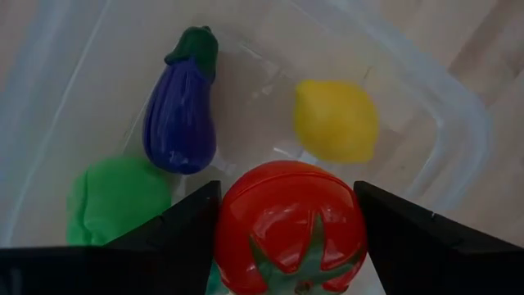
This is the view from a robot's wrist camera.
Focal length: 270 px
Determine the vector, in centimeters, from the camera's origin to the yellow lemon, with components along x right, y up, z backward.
(3.6, 1.9, -13.0)
